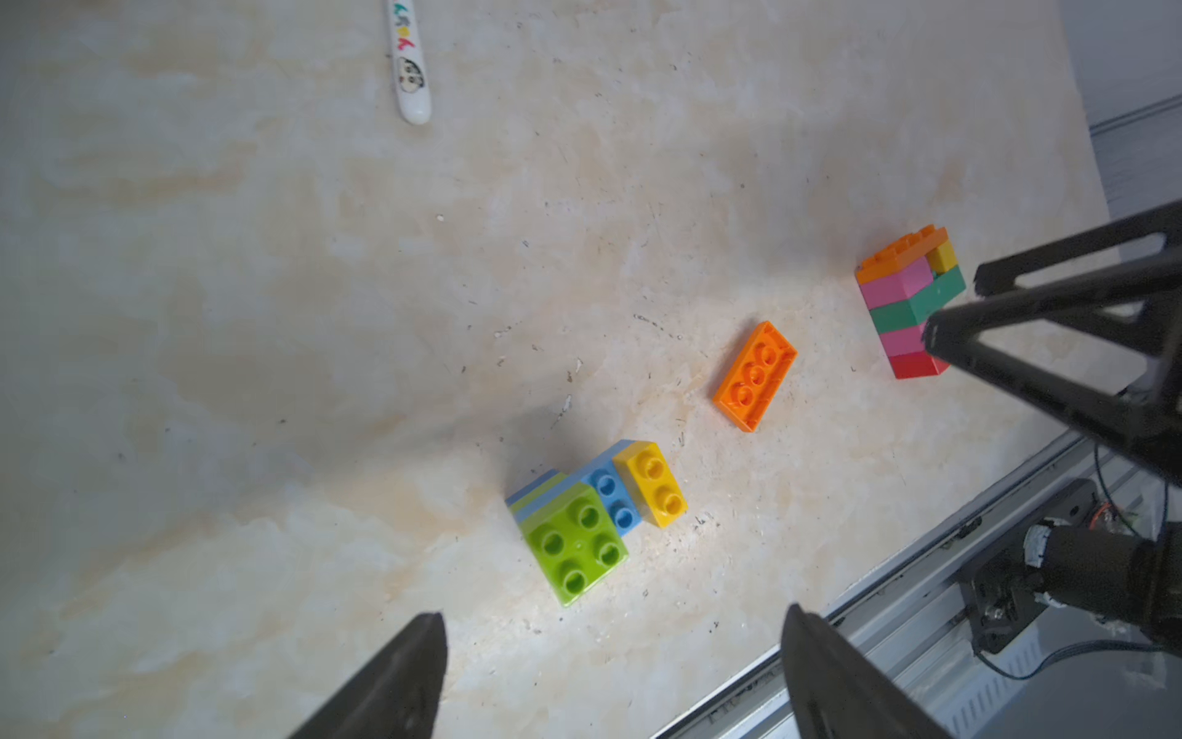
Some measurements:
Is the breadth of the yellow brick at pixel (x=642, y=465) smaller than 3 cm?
yes
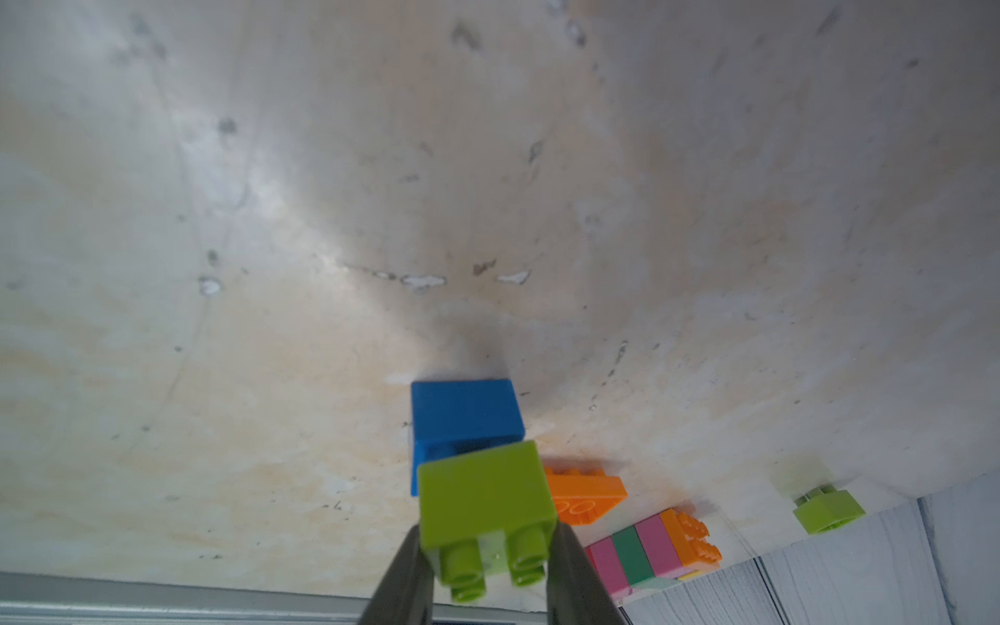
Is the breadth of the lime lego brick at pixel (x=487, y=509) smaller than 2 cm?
no
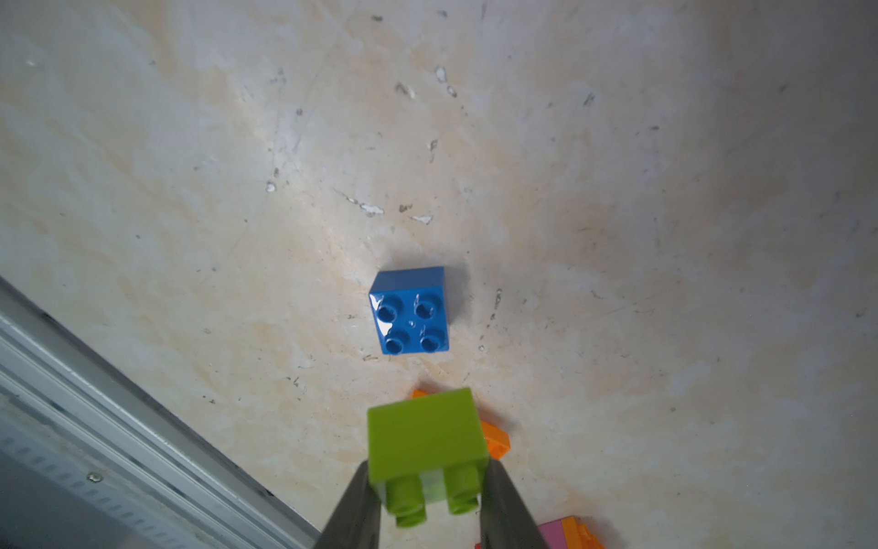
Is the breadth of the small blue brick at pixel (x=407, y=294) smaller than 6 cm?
yes
